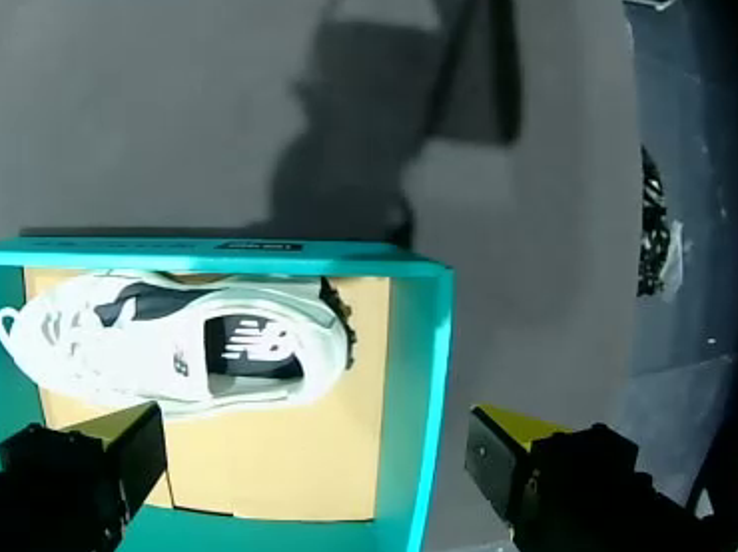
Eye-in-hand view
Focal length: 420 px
Depth comparison between pixel (284, 228) and pixel (679, 138): which is farther? pixel (679, 138)
Pixel (108, 367) and pixel (274, 463): distance? ~189 mm
How far back from the lens is pixel (274, 463)? ~370 mm
Say the depth of pixel (439, 36). ~338 mm
